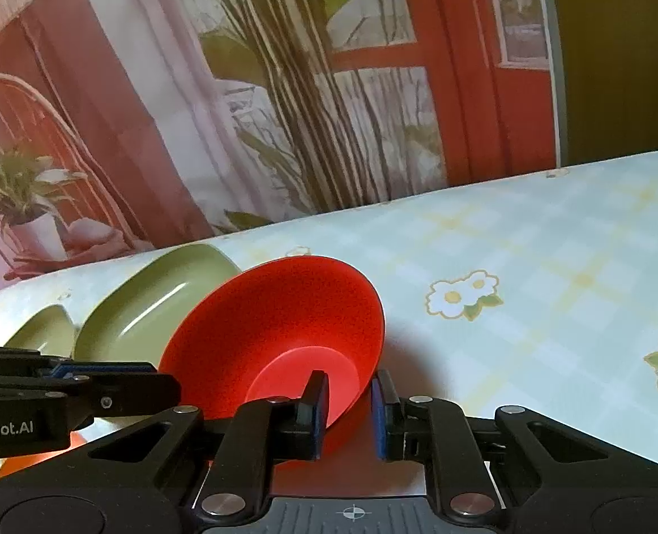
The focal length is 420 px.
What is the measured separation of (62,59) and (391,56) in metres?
0.354

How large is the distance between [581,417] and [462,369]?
67 millimetres

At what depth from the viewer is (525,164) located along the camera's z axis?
0.344 meters

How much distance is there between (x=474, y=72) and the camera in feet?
1.004

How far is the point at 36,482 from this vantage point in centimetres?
5.2

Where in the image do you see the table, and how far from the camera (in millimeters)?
(567, 282), 221 millimeters

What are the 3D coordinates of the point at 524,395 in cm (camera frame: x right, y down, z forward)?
(9.3, 6.1, 18.2)

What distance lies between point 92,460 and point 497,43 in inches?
13.99

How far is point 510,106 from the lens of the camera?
31.6 centimetres

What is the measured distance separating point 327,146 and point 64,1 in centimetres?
32.8

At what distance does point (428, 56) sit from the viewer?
1.006 feet

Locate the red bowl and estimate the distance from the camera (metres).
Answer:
[278,327], 0.211 metres

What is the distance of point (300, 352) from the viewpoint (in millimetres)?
210

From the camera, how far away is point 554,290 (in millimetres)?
221

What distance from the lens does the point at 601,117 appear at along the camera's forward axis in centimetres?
30.7

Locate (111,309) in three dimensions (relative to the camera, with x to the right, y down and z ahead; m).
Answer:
(-0.184, 0.035, 0.324)

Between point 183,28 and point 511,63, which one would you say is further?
point 183,28

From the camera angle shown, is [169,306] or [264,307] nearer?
[264,307]

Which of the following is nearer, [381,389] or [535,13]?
[381,389]
